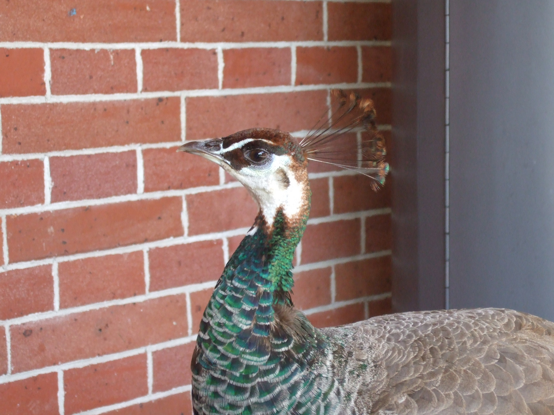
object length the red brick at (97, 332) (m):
0.20
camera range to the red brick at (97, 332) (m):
1.11
